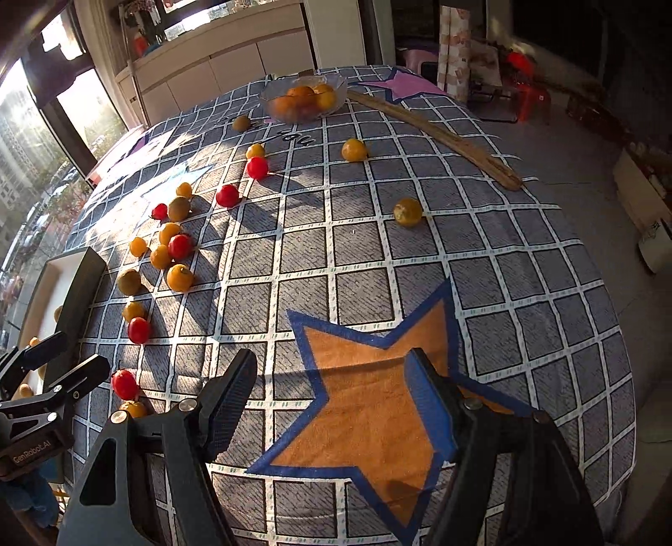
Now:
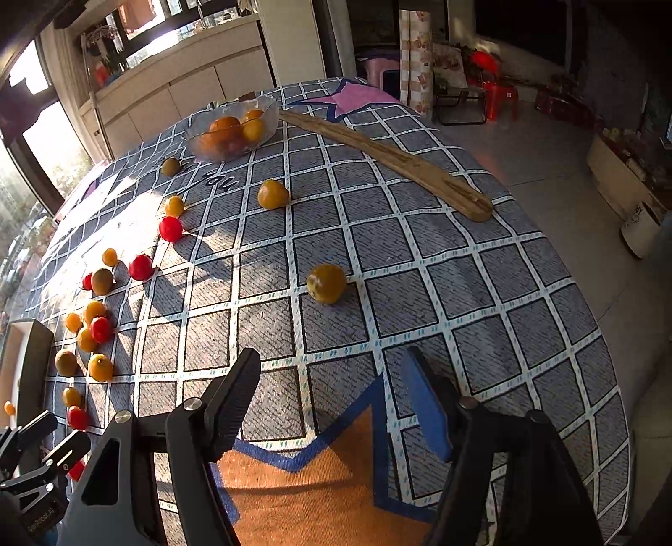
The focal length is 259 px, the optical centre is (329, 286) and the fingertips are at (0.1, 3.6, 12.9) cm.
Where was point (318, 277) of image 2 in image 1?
[404, 206]
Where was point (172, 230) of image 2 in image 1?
[260, 168]
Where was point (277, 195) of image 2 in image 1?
[358, 151]
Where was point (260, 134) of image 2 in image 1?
[332, 104]
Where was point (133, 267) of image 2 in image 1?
[221, 194]
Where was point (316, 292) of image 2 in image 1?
[403, 216]
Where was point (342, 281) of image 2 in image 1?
[420, 210]
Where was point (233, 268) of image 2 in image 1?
[325, 199]
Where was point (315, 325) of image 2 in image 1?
[398, 241]
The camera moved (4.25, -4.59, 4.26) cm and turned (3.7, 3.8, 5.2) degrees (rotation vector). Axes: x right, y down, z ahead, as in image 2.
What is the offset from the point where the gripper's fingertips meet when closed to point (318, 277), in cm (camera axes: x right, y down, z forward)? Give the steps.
Same point in image 1: (404, 206)
Lens distortion: too large to triangulate
Depth ≈ 13.5 cm
Right of the camera = (x - centre x) × depth / focal length = (318 - 329) × 13.5 / 259 = -0.6 cm
Down from the camera = (y - centre y) × depth / focal length = (277 - 286) × 13.5 / 259 = -0.5 cm
From the fingertips = (right, down, depth) - fingertips = (-0.6, -0.5, 13.5) - (0.1, 3.6, 12.9) = (-0.7, -4.1, 0.6) cm
If I closed now, would that point be between the fingertips? no
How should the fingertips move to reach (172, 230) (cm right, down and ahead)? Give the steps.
Same point in image 1: (260, 168)
Lens distortion: too large to triangulate
Depth ≈ 19.0 cm
Right of the camera ≈ -13.5 cm
Down from the camera ≈ -4.9 cm
From the fingertips = (right, down, depth) - fingertips = (-13.5, -4.9, 19.0) - (0.1, 3.6, 12.9) = (-13.6, -8.5, 6.1) cm
If I closed now, would that point be between the fingertips? no
